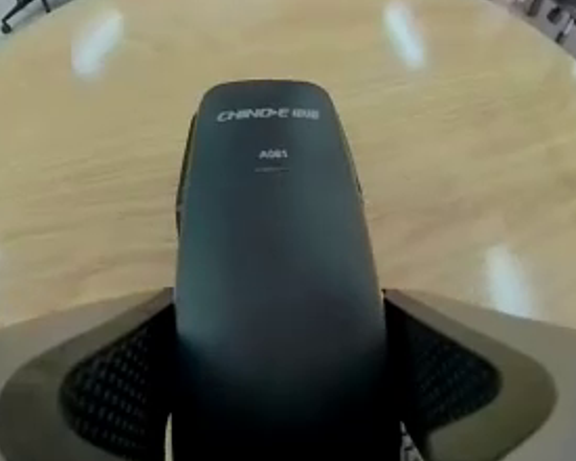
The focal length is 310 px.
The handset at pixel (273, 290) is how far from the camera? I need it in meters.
0.096
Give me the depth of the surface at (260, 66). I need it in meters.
0.204
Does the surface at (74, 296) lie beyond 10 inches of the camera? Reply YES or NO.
NO
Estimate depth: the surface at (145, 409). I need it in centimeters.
8.8
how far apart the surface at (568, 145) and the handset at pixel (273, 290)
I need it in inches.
9.4
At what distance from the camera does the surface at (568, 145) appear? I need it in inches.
7.2
